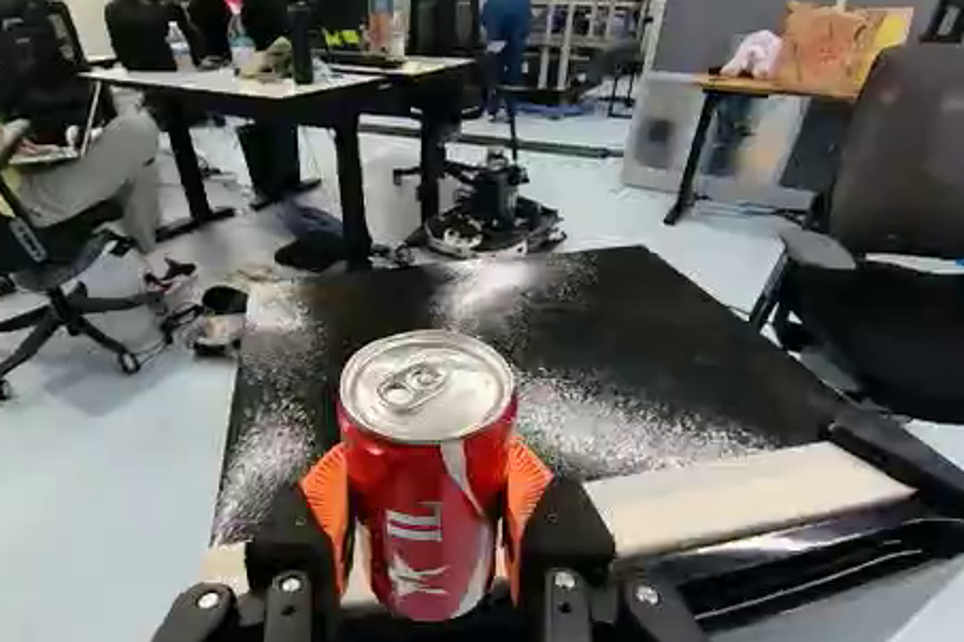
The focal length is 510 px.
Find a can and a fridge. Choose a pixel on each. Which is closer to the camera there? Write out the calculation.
Can: pixel (430, 470), depth ≈ 15.6 cm
Fridge: pixel (547, 324), depth ≈ 48.3 cm
Depths: 15.6 < 48.3
Closer to the camera: can
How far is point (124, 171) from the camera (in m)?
1.51
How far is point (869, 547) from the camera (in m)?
0.30
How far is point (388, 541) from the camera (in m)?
0.18
